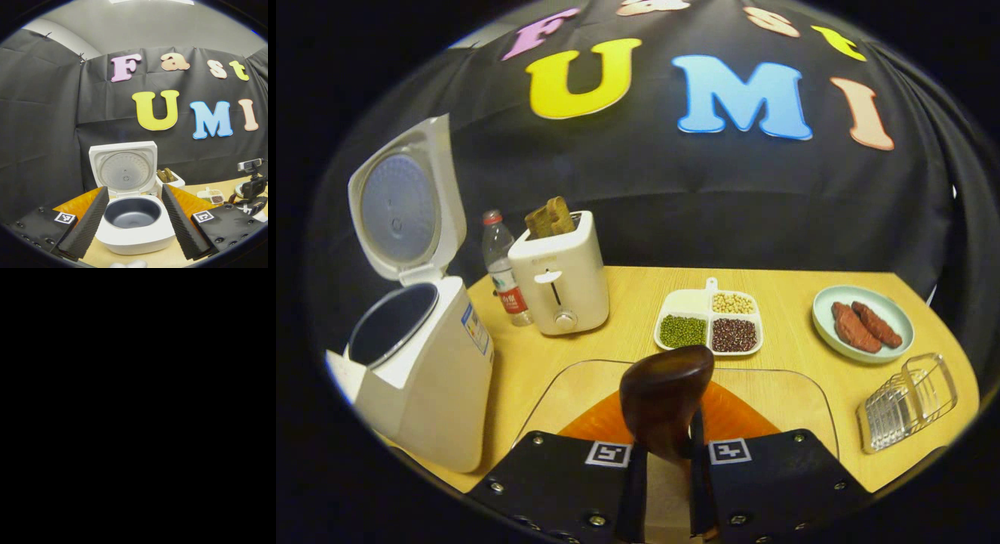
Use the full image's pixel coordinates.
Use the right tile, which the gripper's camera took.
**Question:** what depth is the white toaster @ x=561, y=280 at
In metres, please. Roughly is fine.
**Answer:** around 0.30 metres

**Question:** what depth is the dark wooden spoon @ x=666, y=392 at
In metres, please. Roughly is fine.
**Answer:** around 0.07 metres

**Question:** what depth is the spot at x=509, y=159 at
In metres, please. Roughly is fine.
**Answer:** around 0.54 metres

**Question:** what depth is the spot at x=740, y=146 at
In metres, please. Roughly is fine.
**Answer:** around 0.45 metres

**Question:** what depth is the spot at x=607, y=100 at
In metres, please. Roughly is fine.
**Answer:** around 0.44 metres

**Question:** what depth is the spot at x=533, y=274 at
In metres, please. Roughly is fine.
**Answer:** around 0.29 metres

